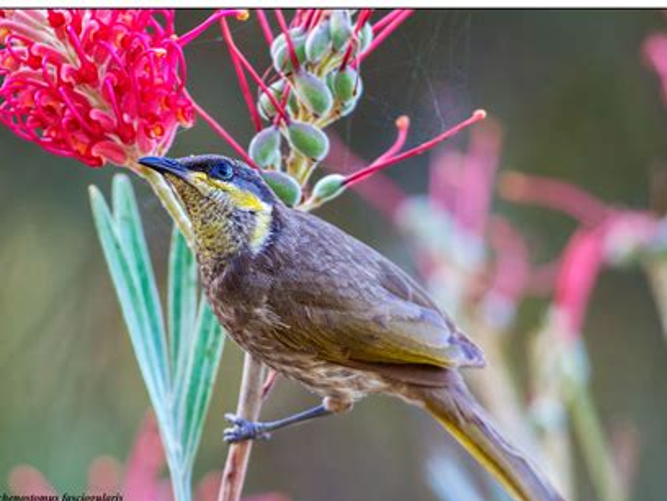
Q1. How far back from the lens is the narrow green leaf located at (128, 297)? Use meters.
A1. That's 0.597 m.

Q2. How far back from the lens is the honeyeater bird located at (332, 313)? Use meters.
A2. That's 0.619 m.

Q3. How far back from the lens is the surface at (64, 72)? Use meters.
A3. That's 0.576 m.

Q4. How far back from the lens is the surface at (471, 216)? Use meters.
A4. That's 0.794 m.

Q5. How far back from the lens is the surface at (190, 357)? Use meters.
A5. That's 0.598 m.

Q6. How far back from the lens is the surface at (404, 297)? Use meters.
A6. That's 0.636 m.

